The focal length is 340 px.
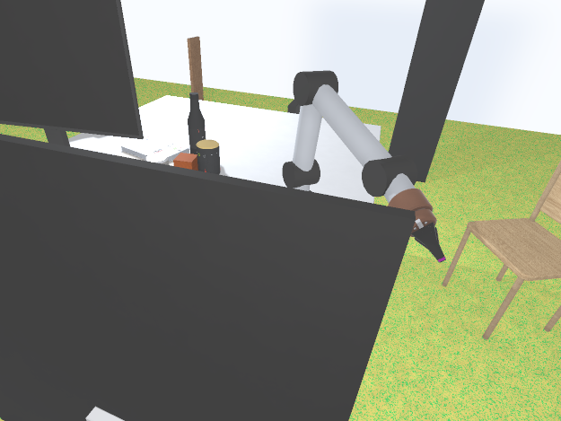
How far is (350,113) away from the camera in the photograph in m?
0.77

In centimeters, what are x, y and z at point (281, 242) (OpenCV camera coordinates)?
(0.1, 4.6, 49.4)

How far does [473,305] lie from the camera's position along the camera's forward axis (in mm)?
1977

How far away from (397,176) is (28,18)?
103.4 cm

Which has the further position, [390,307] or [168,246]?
[390,307]

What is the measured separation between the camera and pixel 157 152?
125.8cm

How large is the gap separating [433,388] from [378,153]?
132.5 centimetres

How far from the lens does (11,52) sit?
970 millimetres

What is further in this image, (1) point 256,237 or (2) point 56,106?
(2) point 56,106

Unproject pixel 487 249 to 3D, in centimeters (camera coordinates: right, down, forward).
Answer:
(146.7, 28.0, 243.0)

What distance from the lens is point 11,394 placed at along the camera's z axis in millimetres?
1148

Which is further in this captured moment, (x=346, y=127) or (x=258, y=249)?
(x=346, y=127)

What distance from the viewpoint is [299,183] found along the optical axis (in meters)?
0.96

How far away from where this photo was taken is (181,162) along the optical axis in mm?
1114

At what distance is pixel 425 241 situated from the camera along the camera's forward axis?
0.61 meters

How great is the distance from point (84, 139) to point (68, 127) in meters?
0.31

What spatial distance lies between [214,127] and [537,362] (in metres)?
1.93
